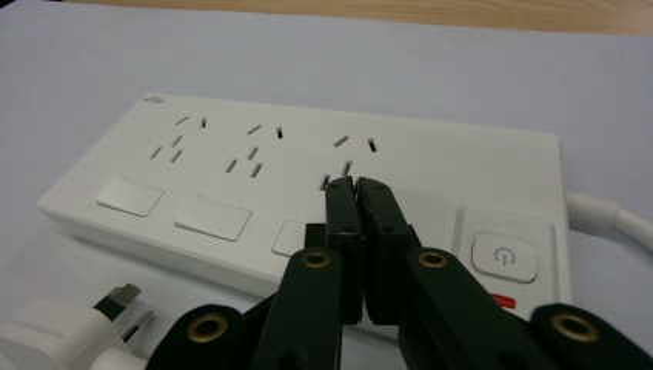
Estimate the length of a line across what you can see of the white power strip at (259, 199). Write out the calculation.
Physical size ≈ 21.1 cm
Endpoints: (59, 180), (565, 228)
Apparent size = √((565 - 59)² + (228 - 180)²) = 508 px
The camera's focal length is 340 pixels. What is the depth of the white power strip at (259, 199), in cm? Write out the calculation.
Distance from the camera = focal length × physical size / apparent size = 340 × 21.1 / 508 = 14.1 cm
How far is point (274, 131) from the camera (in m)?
0.156
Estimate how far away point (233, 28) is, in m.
0.290
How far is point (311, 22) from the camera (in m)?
0.273
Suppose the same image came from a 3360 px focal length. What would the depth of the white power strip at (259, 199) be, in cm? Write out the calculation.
Distance from the camera = focal length × physical size / apparent size = 3360 × 21.1 / 508 = 139.6 cm
